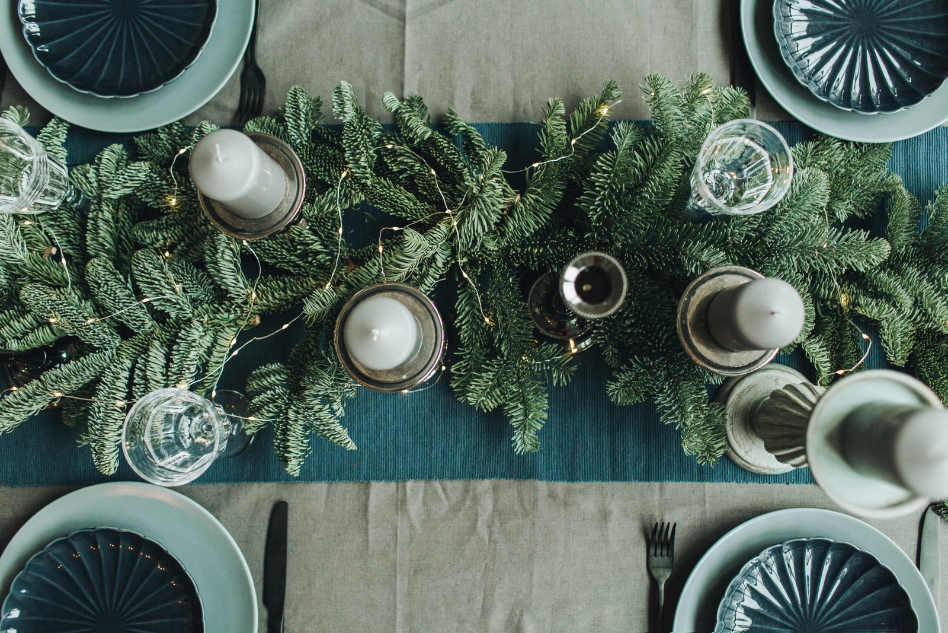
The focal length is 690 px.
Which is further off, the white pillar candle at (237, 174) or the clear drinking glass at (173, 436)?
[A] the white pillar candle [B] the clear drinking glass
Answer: B
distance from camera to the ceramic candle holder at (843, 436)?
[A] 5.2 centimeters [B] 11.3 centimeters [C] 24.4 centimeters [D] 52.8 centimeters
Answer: D
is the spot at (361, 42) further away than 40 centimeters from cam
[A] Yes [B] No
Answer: A
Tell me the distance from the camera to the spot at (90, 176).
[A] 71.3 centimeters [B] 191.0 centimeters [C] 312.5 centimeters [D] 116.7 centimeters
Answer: A
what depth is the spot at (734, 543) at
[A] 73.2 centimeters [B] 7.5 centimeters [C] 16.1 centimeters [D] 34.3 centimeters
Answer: A
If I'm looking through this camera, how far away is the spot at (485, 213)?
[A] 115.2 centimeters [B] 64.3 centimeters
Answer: B
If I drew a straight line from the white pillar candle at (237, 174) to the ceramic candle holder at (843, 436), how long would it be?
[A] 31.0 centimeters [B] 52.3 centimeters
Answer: B
